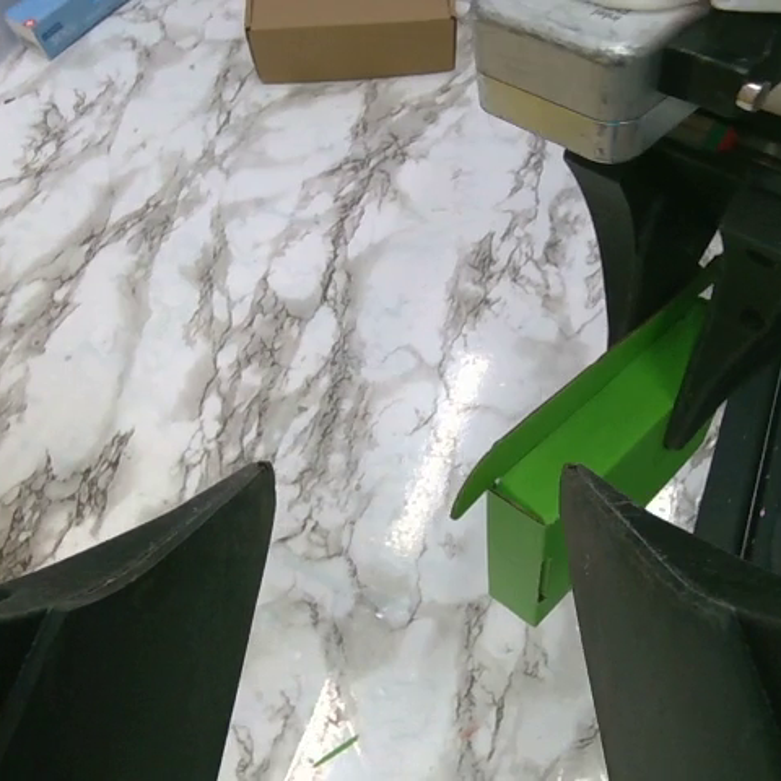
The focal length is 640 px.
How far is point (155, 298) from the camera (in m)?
0.48
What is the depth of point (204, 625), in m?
0.10
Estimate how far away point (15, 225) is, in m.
0.51
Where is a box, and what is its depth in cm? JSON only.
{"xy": [301, 39], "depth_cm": 54.9}
